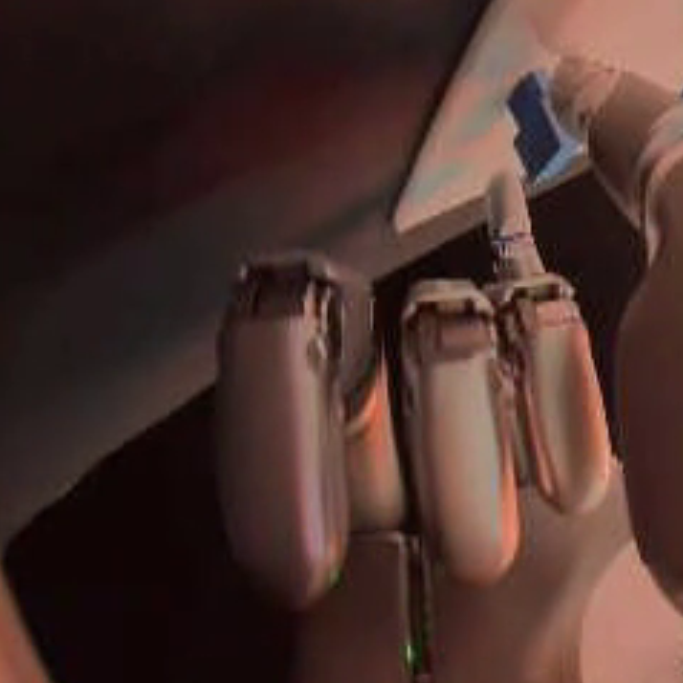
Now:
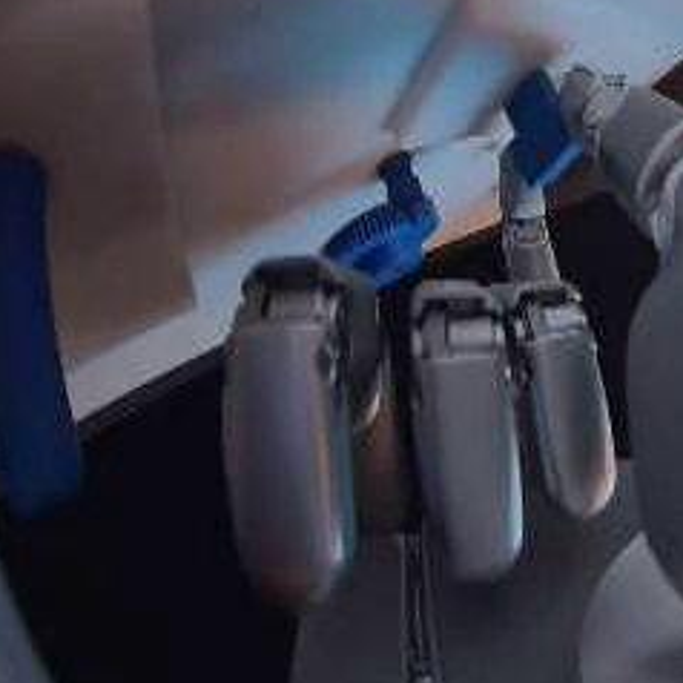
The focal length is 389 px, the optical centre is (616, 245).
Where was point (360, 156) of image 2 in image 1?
out of view
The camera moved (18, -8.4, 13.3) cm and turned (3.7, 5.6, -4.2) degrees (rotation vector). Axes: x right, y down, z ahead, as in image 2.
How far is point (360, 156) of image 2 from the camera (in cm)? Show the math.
Match in image 1: out of view, so can't triangulate
Depth by eye ≈ 11.2 cm
